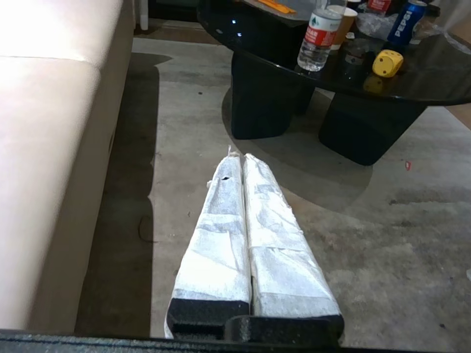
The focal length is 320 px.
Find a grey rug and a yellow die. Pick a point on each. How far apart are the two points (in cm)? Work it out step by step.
Grey rug: pixel (403, 227), depth: about 101.6 cm
Yellow die: pixel (388, 63), depth: about 74.7 cm
Gap across the image: about 47.4 cm
Depth gap = 101.6 - 74.7 = 26.9 cm
Distance = sqrt(gap across the image^2 + depth gap^2) = sqrt(47.4^2 + 26.9^2) = 54.5 cm
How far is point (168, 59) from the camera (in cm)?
166.8
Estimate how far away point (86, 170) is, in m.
0.56
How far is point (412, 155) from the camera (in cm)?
131.5
